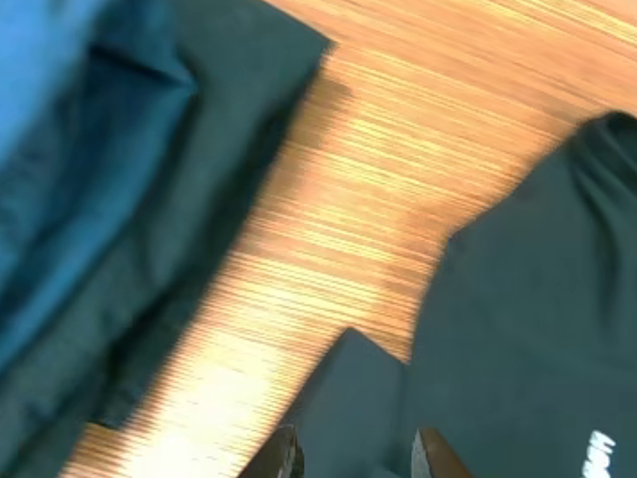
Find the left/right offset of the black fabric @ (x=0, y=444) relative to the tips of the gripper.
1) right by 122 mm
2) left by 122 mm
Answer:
2) left by 122 mm
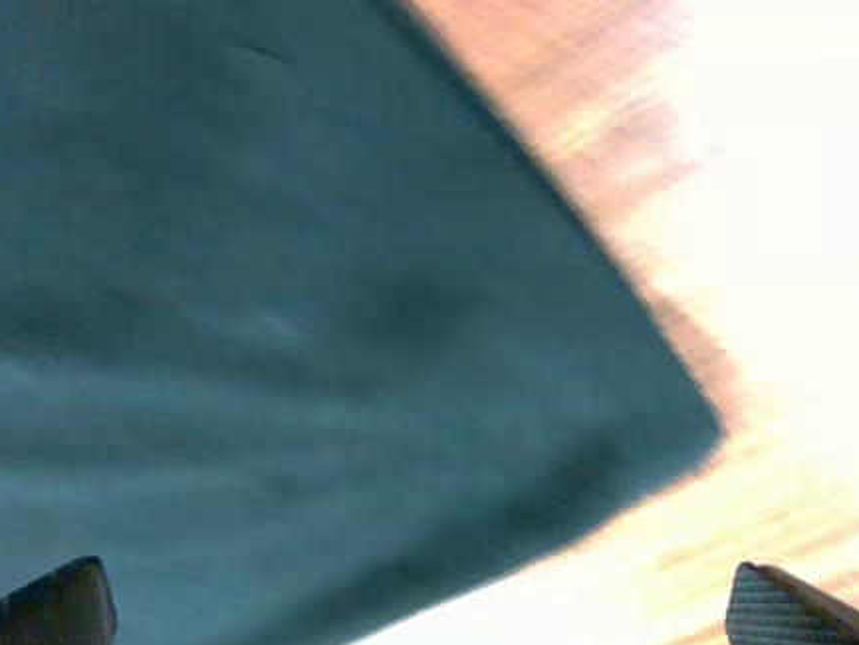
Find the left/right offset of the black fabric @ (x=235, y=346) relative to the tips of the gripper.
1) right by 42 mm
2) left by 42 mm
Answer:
2) left by 42 mm
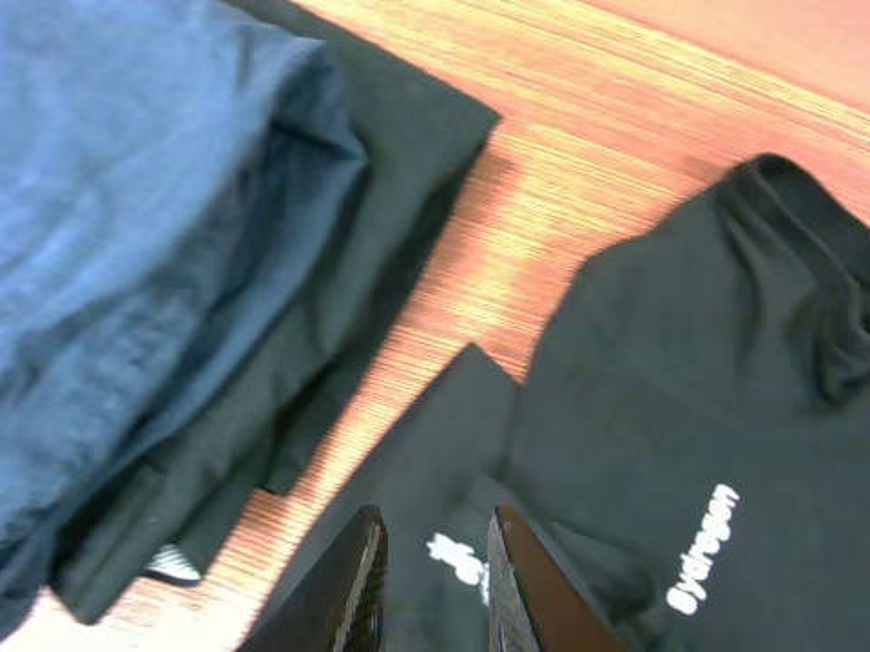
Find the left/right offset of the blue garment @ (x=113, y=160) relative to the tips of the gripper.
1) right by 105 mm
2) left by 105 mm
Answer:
2) left by 105 mm
